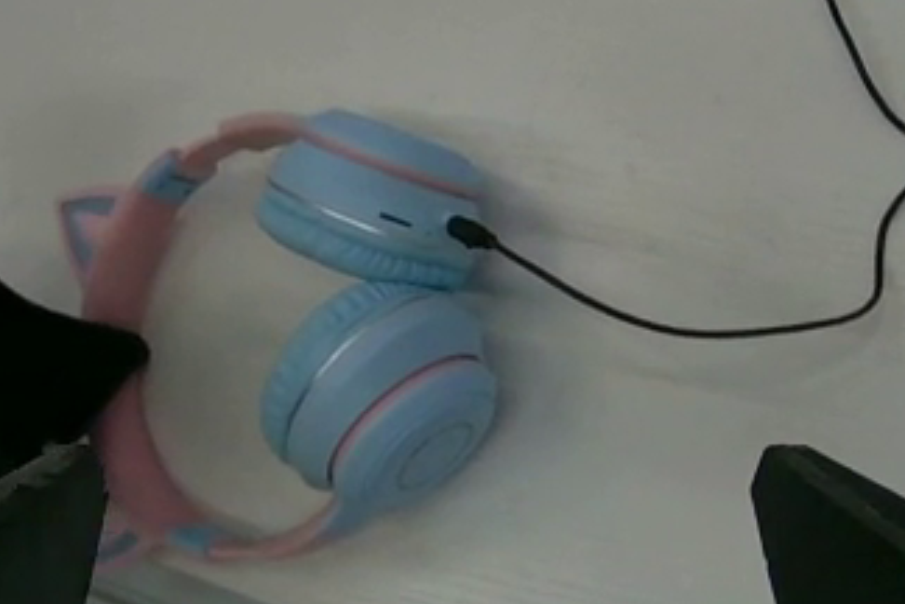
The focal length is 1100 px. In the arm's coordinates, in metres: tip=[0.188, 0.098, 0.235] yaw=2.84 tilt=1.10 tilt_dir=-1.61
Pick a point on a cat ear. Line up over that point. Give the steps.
Cat ear: pixel (82, 208)
Spot straight below the gripper: (778, 482)
Offset right in the image ≈ -0.317 m
Offset up in the image ≈ 0.137 m
Image right, in the arm's axes = (cos(yaw), sin(yaw)) = (cos(2.84), sin(2.84)) = (-0.955, 0.297)
Image up, in the arm's axes = (-sin(yaw), cos(yaw)) = (-0.297, -0.955)
Move = offset right × image right + offset up × image up = -0.317 × (-0.955, 0.297) + 0.137 × (-0.297, -0.955) = (0.262, -0.225) m
Target = tip + move = (0.188, 0.098) + (0.262, -0.225) = (0.450, -0.127) m
Length of the move = √(0.262² + (-0.225)²) = 0.345 m
Lined up before moving (within 0.02 m)? 0.345 ≥ 0.02, so no
